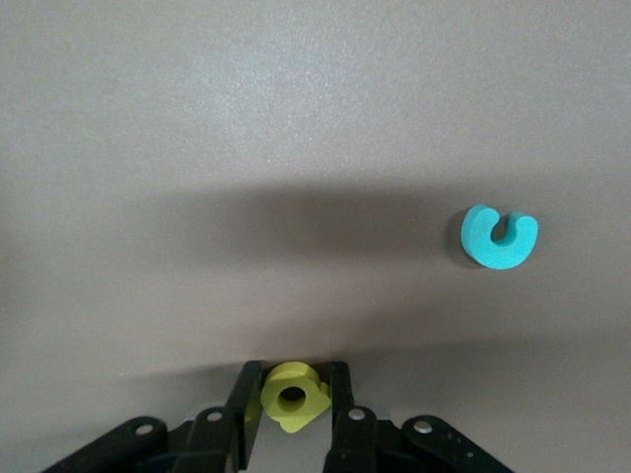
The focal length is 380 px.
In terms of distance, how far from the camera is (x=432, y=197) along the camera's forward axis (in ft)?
0.458

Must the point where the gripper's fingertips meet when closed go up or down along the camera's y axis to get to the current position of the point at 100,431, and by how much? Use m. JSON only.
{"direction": "down", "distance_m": 0.019}

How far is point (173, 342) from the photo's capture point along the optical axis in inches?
6.02

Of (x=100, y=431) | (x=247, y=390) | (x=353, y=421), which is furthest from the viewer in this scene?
(x=100, y=431)

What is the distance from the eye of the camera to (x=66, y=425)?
0.162 meters

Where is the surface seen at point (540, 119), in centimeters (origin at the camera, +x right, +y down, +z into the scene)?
(7.8, -4.3, 13.3)

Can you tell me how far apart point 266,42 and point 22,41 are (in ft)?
0.275

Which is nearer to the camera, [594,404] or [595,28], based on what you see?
[595,28]

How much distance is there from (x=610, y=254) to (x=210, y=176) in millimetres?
153

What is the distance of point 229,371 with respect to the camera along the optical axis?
15.5 centimetres

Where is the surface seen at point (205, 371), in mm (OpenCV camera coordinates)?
(-46, 54, 156)

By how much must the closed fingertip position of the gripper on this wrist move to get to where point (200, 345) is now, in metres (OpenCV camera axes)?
(-0.037, -0.020, -0.011)

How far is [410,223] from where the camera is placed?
142 mm

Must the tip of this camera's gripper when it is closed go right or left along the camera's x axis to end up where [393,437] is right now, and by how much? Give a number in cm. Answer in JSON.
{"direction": "right", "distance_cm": 3.3}

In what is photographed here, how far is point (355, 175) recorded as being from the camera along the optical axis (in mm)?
138

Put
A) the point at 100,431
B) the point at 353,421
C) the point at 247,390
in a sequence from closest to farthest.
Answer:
the point at 353,421, the point at 247,390, the point at 100,431

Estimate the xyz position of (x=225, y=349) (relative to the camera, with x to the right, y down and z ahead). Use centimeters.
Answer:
(-3.7, 4.4, 15.3)

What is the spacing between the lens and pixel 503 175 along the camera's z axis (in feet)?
0.452

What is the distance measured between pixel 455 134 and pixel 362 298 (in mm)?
69

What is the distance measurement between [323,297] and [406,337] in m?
0.037

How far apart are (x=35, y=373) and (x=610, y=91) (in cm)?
24.5

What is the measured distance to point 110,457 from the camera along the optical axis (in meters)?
0.097

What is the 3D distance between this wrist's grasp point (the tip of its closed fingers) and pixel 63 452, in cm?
10.5

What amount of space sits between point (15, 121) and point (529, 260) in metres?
0.196

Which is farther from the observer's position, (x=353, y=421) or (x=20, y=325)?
(x=20, y=325)

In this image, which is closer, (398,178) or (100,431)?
(398,178)

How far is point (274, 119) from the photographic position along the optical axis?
135 millimetres
